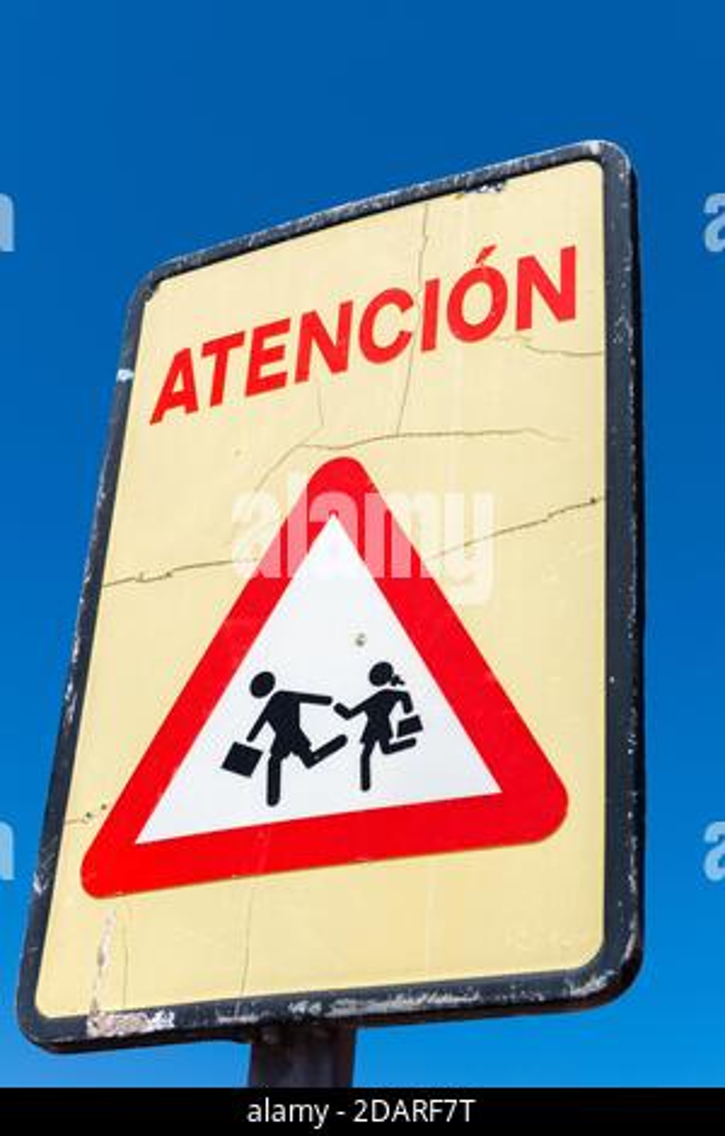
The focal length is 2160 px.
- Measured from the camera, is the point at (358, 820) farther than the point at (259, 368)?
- No
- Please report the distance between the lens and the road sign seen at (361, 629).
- The distance between the lens and the road sign seen at (361, 629) is 9.7 feet.
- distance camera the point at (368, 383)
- The point at (368, 383) appears at a camera distance of 10.5 feet.
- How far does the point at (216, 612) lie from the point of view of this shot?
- In this image, the depth of the point at (216, 612) is roughly 10.2 feet.
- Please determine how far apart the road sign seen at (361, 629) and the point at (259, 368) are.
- The road sign seen at (361, 629) and the point at (259, 368) sit about 1.9 feet from each other.
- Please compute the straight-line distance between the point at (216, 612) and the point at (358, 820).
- Between the point at (216, 612) and the point at (358, 820), the distance is 1.5 feet.
